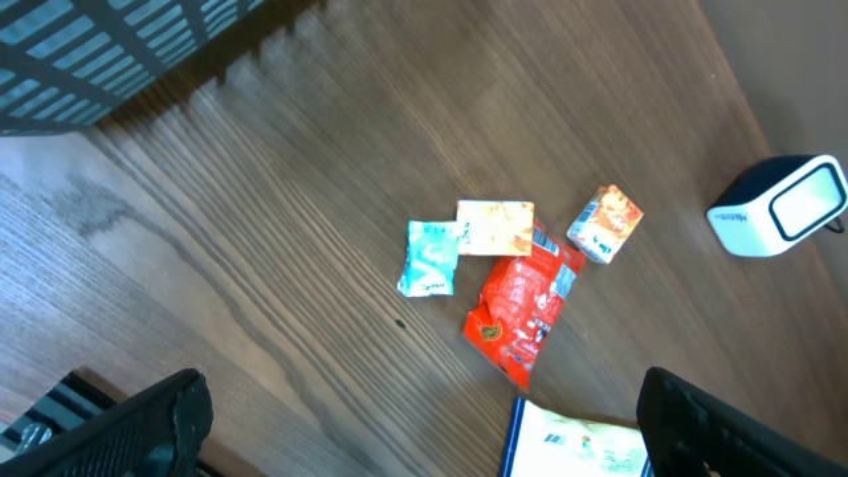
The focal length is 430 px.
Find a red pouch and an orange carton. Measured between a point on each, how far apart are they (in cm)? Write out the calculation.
Red pouch: pixel (513, 317), depth ≈ 43.1 cm
Orange carton: pixel (602, 227), depth ≈ 46.6 cm
Gap across the image ≈ 13.8 cm
Depth gap = 46.6 - 43.1 = 3.5 cm
Straight-line distance = √(gap across the image² + depth gap²) = √(13.8² + 3.5²) = 14.2 cm
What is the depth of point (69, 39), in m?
0.186
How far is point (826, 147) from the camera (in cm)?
54.8
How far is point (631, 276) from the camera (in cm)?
52.6
